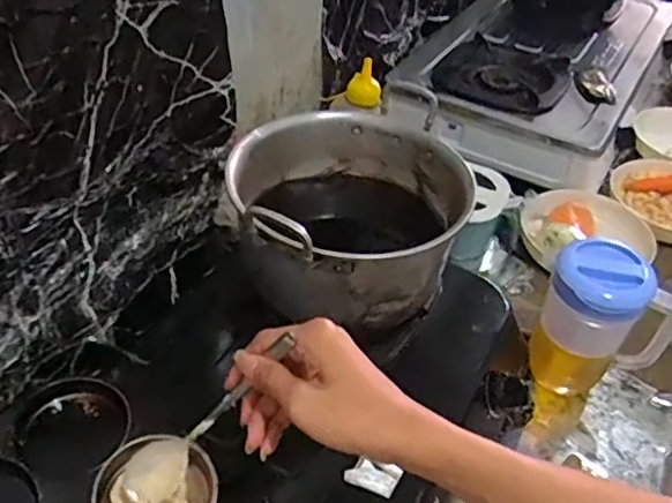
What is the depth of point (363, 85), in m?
0.80
